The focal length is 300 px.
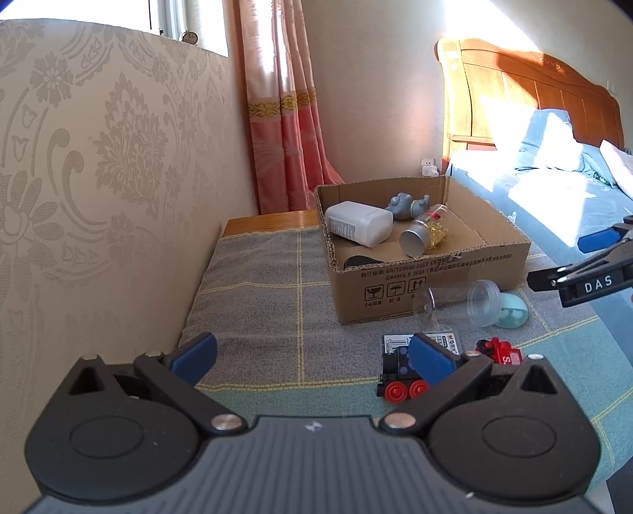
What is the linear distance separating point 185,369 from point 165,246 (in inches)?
10.15

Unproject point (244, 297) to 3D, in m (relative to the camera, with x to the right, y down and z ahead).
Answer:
(-0.084, 0.040, 0.358)

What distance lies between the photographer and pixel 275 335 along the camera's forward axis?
318 mm

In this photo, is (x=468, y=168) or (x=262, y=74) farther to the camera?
(x=468, y=168)

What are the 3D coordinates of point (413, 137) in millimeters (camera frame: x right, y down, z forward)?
(539, -686, 1410)

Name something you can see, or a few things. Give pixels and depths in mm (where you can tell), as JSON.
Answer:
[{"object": "wooden headboard", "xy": [533, 87], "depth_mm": 1068}, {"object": "cardboard box", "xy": [490, 261], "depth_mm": 291}, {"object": "red toy", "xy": [500, 352], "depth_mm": 233}, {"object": "white bottle", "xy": [357, 223], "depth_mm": 395}, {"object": "black toy train", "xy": [400, 376], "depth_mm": 230}, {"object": "clear jar", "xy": [459, 302]}]

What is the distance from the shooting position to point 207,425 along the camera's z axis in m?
0.058

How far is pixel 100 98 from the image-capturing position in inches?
6.95

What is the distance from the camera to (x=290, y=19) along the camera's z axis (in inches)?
29.09

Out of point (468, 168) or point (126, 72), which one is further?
point (468, 168)

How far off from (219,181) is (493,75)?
1477 mm

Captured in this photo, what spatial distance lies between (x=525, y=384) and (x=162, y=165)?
1.261 ft

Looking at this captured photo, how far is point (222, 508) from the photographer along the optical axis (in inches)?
1.37

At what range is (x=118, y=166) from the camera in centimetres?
21.9

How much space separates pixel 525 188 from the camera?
2.860 ft

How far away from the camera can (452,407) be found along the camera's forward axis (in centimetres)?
6.7

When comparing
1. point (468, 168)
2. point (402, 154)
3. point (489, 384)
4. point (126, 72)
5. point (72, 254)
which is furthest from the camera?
point (402, 154)

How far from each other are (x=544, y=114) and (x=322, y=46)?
1.230 metres
